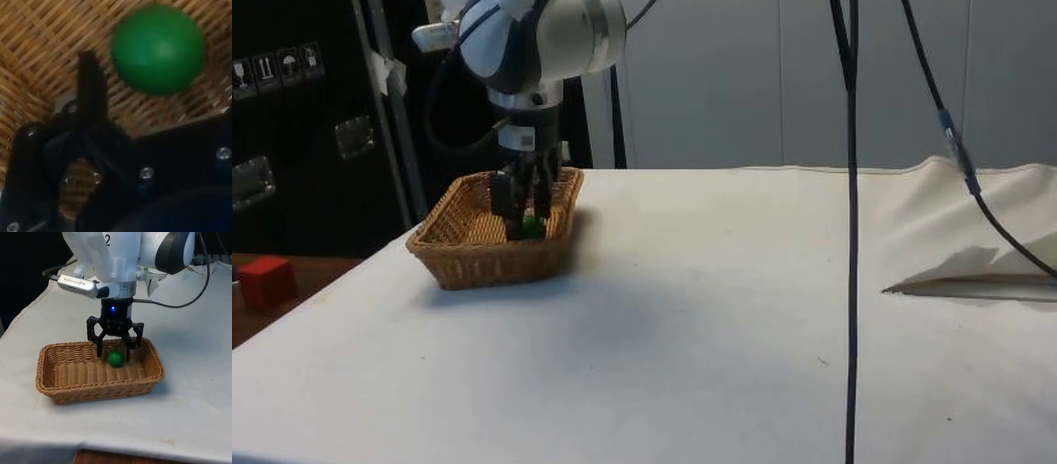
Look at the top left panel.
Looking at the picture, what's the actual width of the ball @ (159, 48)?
4.2cm

